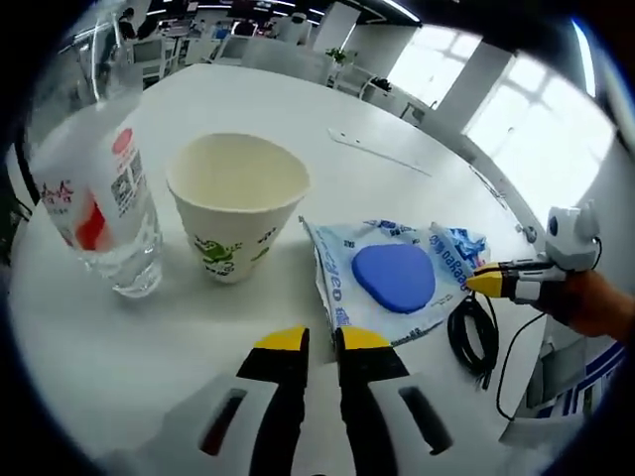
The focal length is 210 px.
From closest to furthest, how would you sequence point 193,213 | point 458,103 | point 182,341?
1. point 193,213
2. point 182,341
3. point 458,103

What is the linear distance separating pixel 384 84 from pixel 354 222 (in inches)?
138.95

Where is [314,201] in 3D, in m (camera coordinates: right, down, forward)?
(-0.011, -0.037, 0.221)

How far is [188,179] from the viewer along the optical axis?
89 millimetres

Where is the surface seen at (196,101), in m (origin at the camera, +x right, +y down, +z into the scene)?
(-0.241, -0.256, 0.281)

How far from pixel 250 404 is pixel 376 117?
815mm

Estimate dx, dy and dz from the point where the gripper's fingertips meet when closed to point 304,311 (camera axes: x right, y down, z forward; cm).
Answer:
(-1.2, 0.3, 1.9)

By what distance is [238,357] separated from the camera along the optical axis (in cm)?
10.6

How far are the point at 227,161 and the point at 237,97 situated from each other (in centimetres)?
36.4

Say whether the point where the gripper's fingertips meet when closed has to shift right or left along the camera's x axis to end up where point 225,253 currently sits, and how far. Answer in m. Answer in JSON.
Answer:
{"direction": "left", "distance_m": 0.047}

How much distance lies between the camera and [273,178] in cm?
11.5

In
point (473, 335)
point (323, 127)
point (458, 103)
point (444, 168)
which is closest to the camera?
point (473, 335)

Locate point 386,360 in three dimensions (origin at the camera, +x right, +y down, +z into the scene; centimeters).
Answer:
(2.7, 5.4, 7.7)

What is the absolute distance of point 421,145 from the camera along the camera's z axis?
68.8cm

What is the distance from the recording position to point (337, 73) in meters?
2.398

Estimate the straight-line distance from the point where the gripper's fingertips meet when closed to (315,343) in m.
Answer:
0.024

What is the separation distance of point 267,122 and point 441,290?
1.159 ft

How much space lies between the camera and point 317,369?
0.120m

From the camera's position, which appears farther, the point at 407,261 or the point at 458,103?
the point at 458,103

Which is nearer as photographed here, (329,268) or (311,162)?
(329,268)

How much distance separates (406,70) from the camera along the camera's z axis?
2.927 meters

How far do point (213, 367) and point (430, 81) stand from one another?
13.589ft

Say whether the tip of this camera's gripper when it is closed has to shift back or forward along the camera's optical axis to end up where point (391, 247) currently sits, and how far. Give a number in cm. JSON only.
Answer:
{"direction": "forward", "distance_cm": 8.2}

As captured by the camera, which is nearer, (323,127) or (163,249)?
(163,249)

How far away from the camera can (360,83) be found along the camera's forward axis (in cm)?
252.2

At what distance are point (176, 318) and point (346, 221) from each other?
0.599 ft

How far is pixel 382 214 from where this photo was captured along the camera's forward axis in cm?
25.9
